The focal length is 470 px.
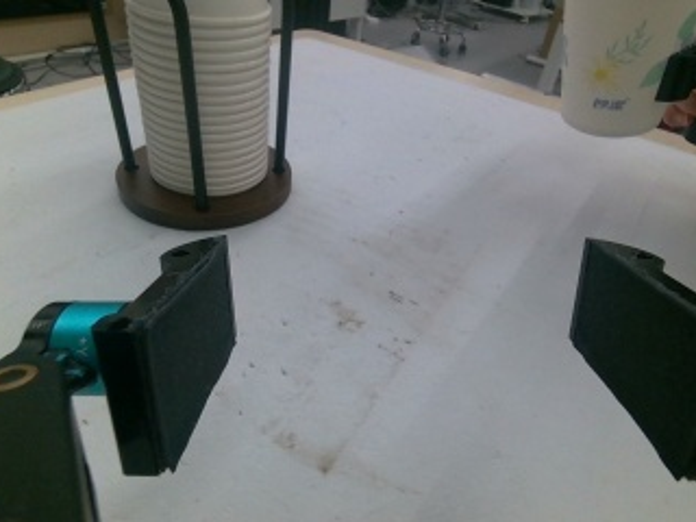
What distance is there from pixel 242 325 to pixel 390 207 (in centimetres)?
13.9

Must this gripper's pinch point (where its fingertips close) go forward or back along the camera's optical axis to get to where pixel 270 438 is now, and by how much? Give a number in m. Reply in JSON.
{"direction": "forward", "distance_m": 0.064}

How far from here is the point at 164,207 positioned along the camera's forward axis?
26.9 centimetres

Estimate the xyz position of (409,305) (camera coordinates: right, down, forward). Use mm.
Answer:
(32, 23, 242)

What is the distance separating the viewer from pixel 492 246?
29.1cm

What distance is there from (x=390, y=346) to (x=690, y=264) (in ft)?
0.73

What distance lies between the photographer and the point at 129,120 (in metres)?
0.38

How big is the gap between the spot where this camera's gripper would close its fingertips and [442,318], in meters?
0.13

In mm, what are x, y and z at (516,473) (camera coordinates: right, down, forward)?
(63, 80, 175)

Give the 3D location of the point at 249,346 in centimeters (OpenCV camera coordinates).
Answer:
(-4.4, 3.8, 21.0)

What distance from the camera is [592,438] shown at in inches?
7.47

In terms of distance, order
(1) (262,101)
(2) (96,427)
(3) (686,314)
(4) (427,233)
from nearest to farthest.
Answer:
(3) (686,314), (2) (96,427), (1) (262,101), (4) (427,233)

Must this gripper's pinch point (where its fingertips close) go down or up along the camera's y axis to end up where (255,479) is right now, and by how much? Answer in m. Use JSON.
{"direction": "down", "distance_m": 0.068}

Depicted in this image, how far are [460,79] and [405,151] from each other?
0.24m

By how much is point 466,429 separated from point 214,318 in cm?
13.2

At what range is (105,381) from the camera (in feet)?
0.23

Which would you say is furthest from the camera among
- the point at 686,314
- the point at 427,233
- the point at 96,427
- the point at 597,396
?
the point at 427,233

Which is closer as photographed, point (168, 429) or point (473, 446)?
point (168, 429)

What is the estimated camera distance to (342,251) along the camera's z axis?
0.27 m

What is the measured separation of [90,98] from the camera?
1.315 feet

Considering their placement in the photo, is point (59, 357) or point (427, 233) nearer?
point (59, 357)

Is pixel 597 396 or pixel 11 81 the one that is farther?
pixel 11 81

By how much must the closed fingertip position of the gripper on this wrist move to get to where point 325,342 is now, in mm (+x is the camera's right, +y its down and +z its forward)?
(-23, 30, 103)

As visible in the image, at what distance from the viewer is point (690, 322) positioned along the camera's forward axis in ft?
0.23

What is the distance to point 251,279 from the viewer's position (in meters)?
0.24

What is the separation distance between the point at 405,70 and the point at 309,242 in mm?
377

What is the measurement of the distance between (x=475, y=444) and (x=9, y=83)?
1149mm
